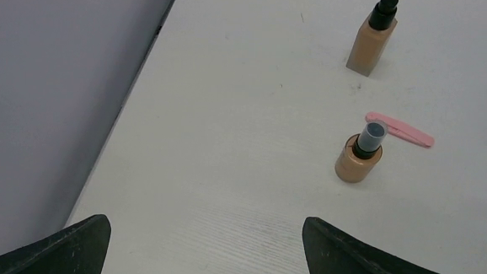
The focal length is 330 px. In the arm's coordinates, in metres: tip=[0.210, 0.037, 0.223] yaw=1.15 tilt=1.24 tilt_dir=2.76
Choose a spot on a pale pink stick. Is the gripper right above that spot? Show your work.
Pale pink stick: pixel (398, 128)
Spot straight below the gripper: (238, 271)
Gap right in the image ≈ 0.189 m
Gap up in the image ≈ 0.157 m
Image right, in the arm's axes = (cos(yaw), sin(yaw)) = (cos(1.15), sin(1.15)) = (0.408, 0.913)
Image up, in the arm's axes = (-sin(yaw), cos(yaw)) = (-0.913, 0.408)
Move = gap right * image right + gap up * image up = 0.189 * (0.408, 0.913) + 0.157 * (-0.913, 0.408) = (-0.066, 0.237) m
New position = tip + move = (0.210, 0.037) + (-0.066, 0.237) = (0.144, 0.274) m
Length of the move = sqrt((-0.066)^2 + 0.237^2) = 0.246 m
Lined up (within 0.02 m)? 0.246 >= 0.02, so no
